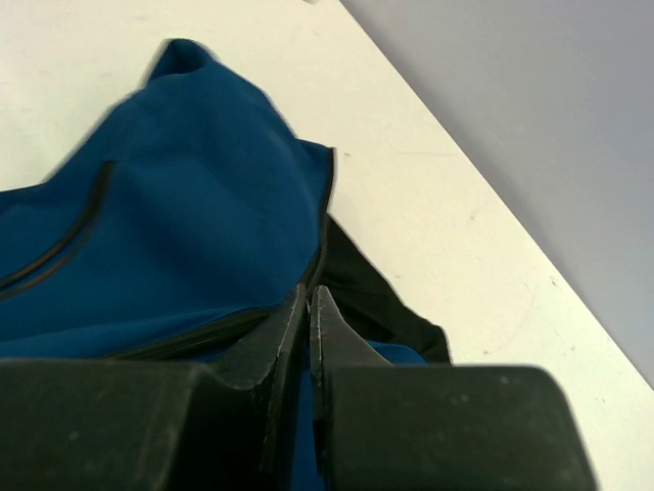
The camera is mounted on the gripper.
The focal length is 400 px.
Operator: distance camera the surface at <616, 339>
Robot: 498 millimetres.
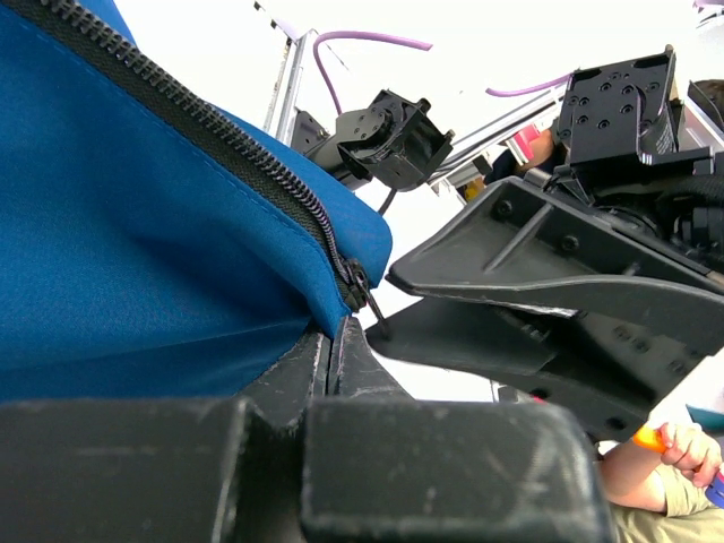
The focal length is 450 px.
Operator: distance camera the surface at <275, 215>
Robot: 121 millimetres.
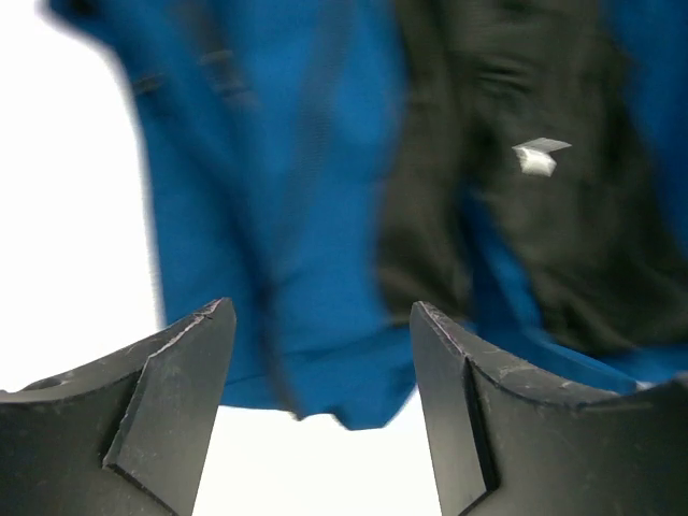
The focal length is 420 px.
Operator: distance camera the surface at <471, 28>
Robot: 267 millimetres.
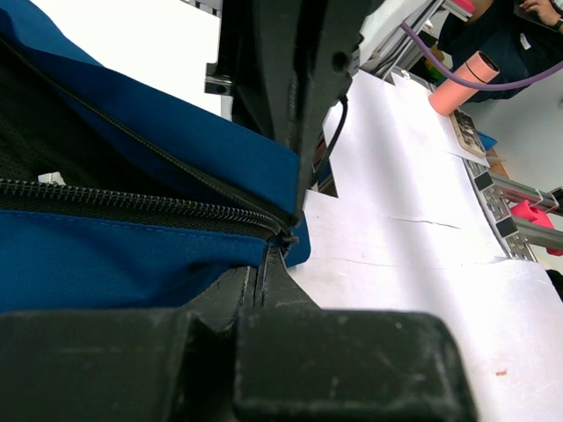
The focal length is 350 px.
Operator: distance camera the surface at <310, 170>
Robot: 170 millimetres.
